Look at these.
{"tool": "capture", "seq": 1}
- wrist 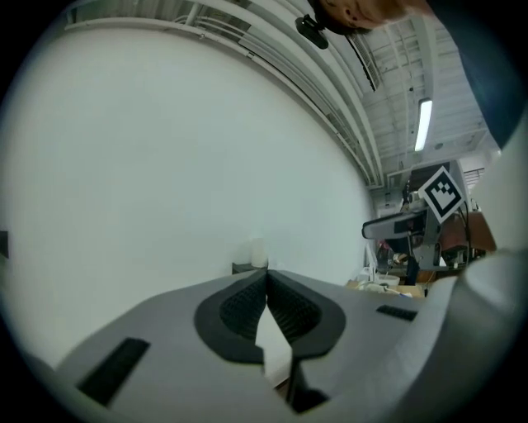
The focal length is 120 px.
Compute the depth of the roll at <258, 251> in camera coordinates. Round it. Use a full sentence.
The roll at <258, 251> appears at a camera distance of 46 cm.
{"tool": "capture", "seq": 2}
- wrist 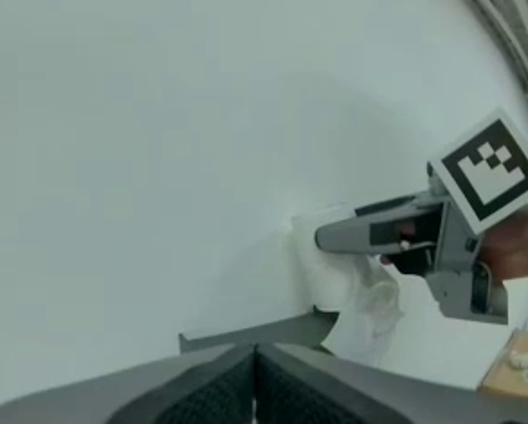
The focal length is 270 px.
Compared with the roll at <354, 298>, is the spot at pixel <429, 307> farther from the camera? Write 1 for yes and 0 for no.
1
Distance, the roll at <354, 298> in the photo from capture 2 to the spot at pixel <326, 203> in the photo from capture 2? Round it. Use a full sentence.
A string stretched from the roll at <354, 298> in the photo from capture 2 to the spot at pixel <326, 203> in the photo from capture 2 would measure 14 cm.
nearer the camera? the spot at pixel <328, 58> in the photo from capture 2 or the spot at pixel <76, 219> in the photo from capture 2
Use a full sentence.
Between the spot at pixel <328, 58> in the photo from capture 2 and the spot at pixel <76, 219> in the photo from capture 2, the lens is nearest to the spot at pixel <76, 219> in the photo from capture 2.
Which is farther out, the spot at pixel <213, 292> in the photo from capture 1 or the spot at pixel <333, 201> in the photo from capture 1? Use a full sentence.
Between the spot at pixel <213, 292> in the photo from capture 1 and the spot at pixel <333, 201> in the photo from capture 1, the object deeper in the scene is the spot at pixel <333, 201> in the photo from capture 1.
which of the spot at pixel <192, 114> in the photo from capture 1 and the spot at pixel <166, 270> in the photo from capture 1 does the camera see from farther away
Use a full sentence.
Of the spot at pixel <192, 114> in the photo from capture 1 and the spot at pixel <166, 270> in the photo from capture 1, the camera is farther from the spot at pixel <192, 114> in the photo from capture 1.
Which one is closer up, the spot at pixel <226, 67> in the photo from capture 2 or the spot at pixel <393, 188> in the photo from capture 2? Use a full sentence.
The spot at pixel <226, 67> in the photo from capture 2 and the spot at pixel <393, 188> in the photo from capture 2 differ in depth, and the closer of them is the spot at pixel <226, 67> in the photo from capture 2.
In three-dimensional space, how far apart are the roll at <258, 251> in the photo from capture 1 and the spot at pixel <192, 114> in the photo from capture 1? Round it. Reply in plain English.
Straight-line distance, the roll at <258, 251> in the photo from capture 1 to the spot at pixel <192, 114> in the photo from capture 1: 61 cm.
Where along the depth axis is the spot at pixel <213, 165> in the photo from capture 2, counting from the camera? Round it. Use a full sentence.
Relative to the camera, the spot at pixel <213, 165> in the photo from capture 2 sits at a depth of 27 cm.
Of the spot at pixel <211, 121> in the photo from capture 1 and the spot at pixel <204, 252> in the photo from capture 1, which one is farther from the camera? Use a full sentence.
Given the spot at pixel <204, 252> in the photo from capture 1 and the spot at pixel <211, 121> in the photo from capture 1, the farther one from the lens is the spot at pixel <211, 121> in the photo from capture 1.
